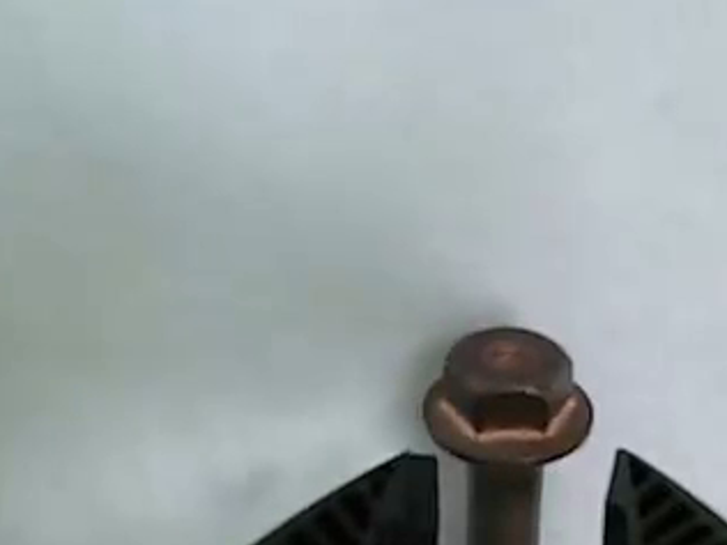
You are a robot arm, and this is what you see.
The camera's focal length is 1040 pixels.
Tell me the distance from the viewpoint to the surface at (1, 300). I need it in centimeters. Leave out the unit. 14.3
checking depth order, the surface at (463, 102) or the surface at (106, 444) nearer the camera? surface at (463, 102)
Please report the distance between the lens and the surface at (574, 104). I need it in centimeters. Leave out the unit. 12.5
